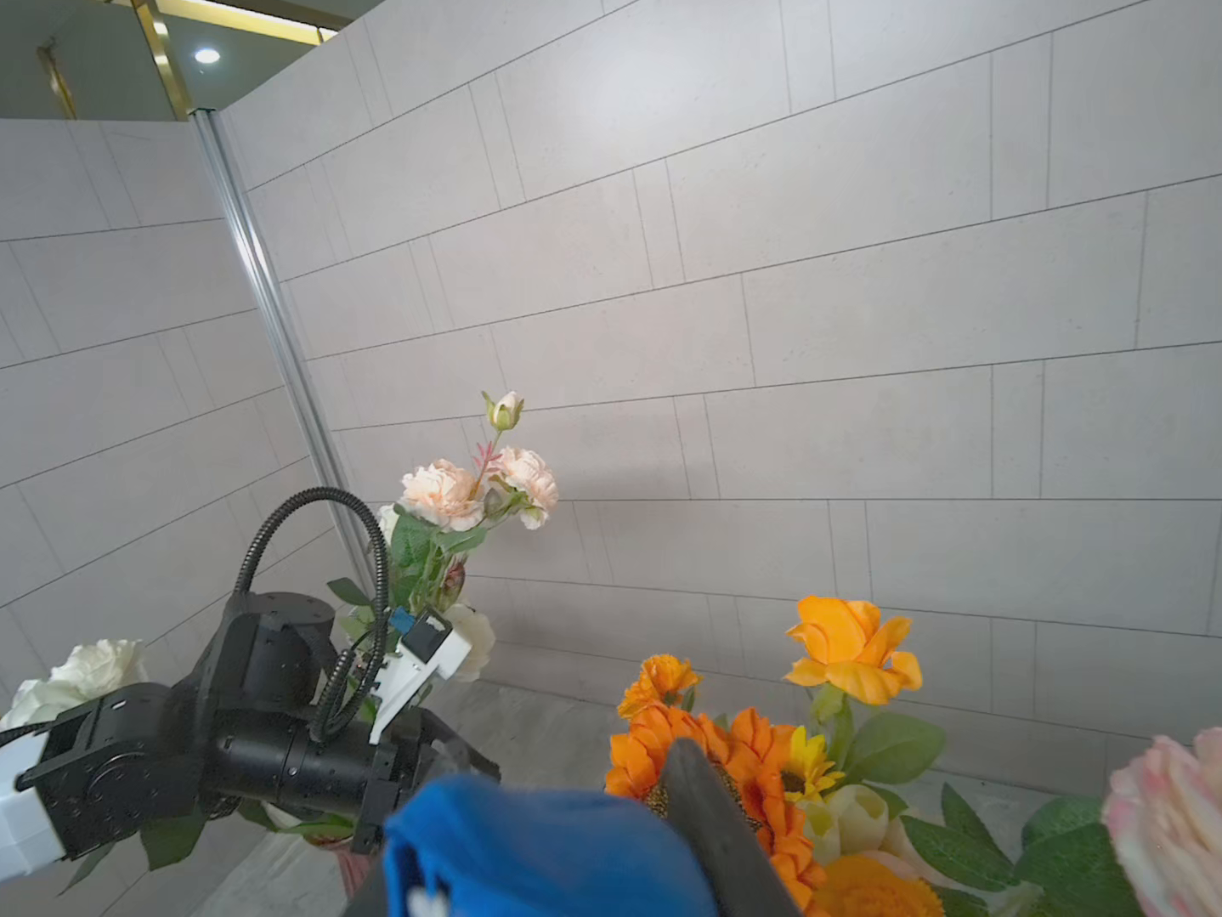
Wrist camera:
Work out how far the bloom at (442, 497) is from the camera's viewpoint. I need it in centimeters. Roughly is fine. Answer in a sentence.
The depth of the bloom at (442, 497) is 48 cm.

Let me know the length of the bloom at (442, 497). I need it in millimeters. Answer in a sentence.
Measured along its longest side, the bloom at (442, 497) is about 72 mm.

